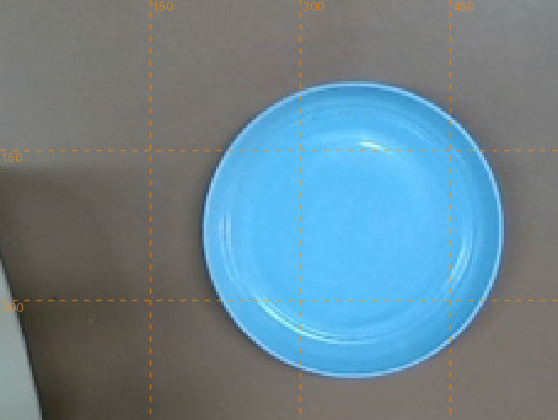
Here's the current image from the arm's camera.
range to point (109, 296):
55 centimeters.
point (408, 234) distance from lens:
53 centimeters.
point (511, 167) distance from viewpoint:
53 centimeters.
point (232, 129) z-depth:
53 centimeters.
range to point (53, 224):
55 centimeters.
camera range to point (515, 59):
52 centimeters.
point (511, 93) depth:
53 centimeters.
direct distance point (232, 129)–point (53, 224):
14 centimeters.
